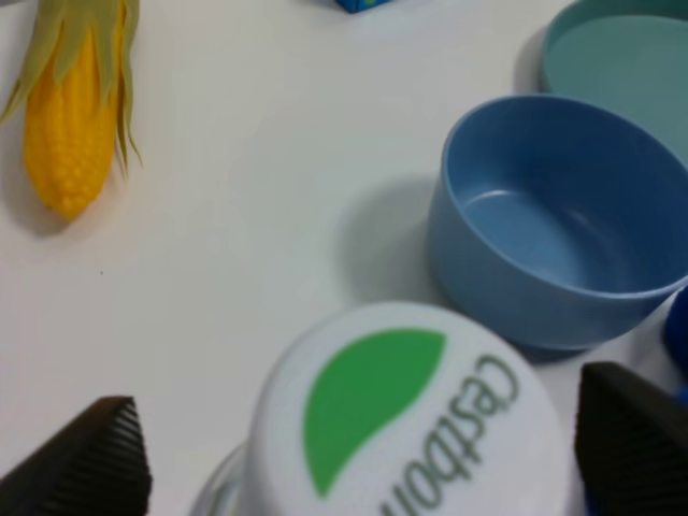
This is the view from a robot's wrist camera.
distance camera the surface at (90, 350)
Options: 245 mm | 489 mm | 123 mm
245 mm
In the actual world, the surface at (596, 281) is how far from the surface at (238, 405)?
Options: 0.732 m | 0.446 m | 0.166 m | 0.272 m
0.166 m
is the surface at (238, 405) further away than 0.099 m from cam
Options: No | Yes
Yes
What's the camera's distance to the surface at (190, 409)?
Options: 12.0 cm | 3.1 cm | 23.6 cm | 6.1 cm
23.6 cm
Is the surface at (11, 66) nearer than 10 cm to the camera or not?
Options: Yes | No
No
